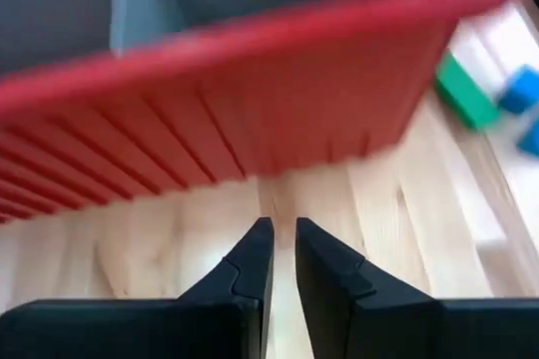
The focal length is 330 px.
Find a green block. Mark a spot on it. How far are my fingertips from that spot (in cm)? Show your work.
Where the fingertips would meet: at (291, 235), depth: about 10.9 cm
Green block: at (461, 93), depth: about 32.3 cm
Forward = object depth - fingertip depth = 32.3 - 10.9 = 21.4 cm
Right of the fingertips: about 19.3 cm
Down from the fingertips: about -10.6 cm
Distance = sqrt(forward^2 + right^2 + down^2) = sqrt(21.4^2 + 19.3^2 + (-10.6)^2) = 30.7 cm
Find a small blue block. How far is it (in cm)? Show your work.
Location: (530, 86)
Edges: (511, 78), (536, 104)
Apparent size = sqrt((536 - 511)^2 + (104 - 78)^2) = 36 px
Physical size: about 3.2 cm
Distance from the camera = focal length * physical size / apparent size = 330 * 3.2 / 36 = 29.3 cm
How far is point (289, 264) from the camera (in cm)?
30.5
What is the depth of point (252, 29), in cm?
15.7
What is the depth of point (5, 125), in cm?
18.6
